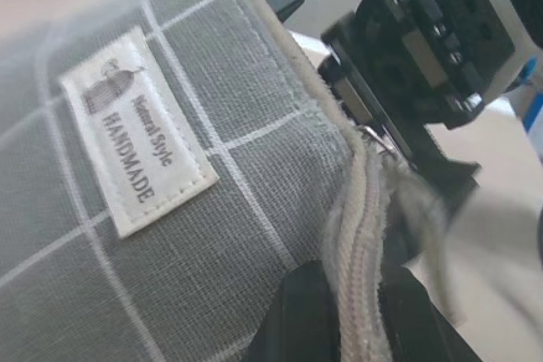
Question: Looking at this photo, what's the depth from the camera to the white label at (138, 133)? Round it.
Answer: 0.11 m

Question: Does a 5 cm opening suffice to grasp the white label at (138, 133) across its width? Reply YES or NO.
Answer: YES

